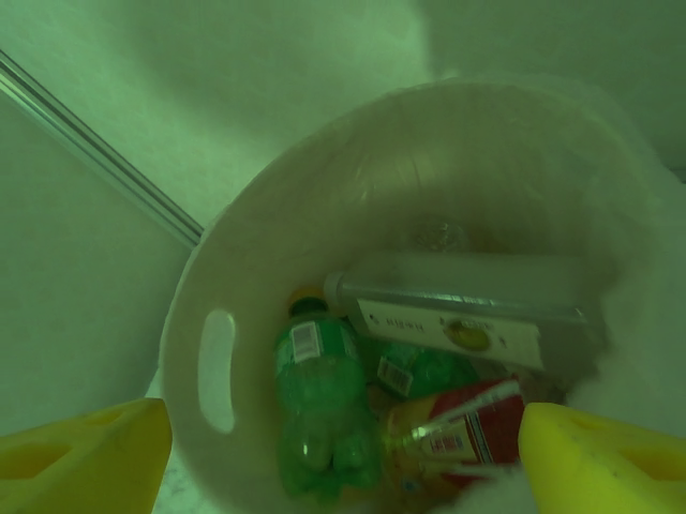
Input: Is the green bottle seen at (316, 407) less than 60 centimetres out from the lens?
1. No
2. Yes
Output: 2. Yes
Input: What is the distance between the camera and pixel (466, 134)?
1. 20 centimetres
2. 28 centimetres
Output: 2. 28 centimetres
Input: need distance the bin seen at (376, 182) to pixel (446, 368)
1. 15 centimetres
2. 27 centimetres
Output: 1. 15 centimetres
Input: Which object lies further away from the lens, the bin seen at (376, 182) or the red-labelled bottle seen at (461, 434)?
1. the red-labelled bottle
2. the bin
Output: 2. the bin
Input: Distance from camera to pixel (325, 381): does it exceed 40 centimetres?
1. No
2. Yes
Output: 1. No
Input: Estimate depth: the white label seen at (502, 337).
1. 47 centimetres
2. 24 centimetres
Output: 2. 24 centimetres
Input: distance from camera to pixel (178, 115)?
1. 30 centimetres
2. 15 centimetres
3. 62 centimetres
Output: 3. 62 centimetres
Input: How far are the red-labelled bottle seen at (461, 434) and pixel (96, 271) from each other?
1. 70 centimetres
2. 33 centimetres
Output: 1. 70 centimetres
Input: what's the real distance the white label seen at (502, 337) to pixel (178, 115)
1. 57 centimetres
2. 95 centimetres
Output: 1. 57 centimetres
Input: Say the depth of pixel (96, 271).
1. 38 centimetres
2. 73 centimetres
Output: 2. 73 centimetres
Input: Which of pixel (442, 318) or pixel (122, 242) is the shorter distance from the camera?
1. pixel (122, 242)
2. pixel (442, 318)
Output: 2. pixel (442, 318)
